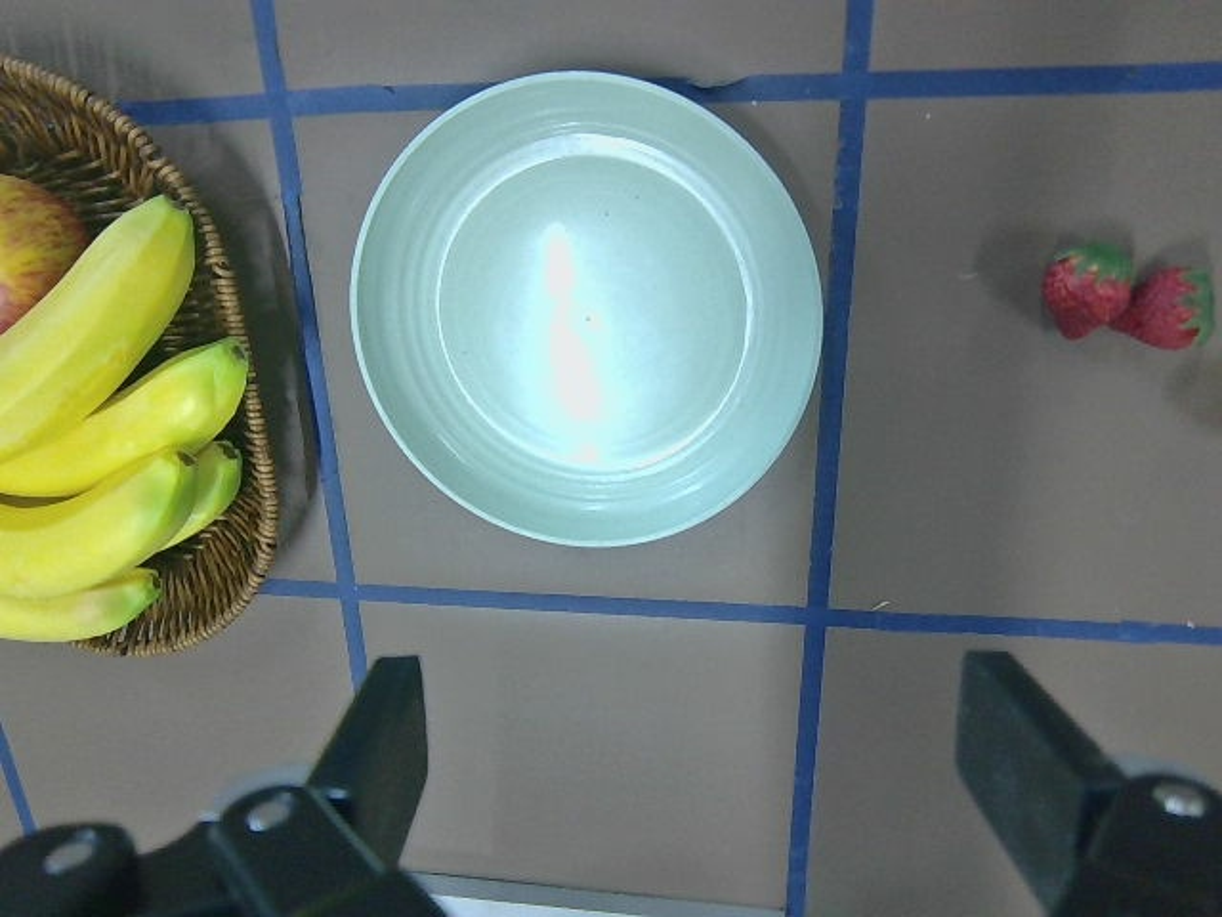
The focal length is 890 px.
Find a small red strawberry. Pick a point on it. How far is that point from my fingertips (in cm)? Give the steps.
Where the fingertips would meet: pixel (690, 672), depth ≈ 15.9 cm
Small red strawberry: pixel (1089, 281), depth ≈ 33.3 cm
Ahead = object depth − fingertip depth = 33.3 − 15.9 = 17.4 cm
Right of the fingertips ≈ 16.2 cm
Down from the fingertips ≈ -10.3 cm
Total distance = √(ahead² + right² + down²) = √(17.4² + 16.2² + (-10.3)²) = 25.9 cm
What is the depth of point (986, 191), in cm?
35.2
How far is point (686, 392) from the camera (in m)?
0.390
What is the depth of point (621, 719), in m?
0.468
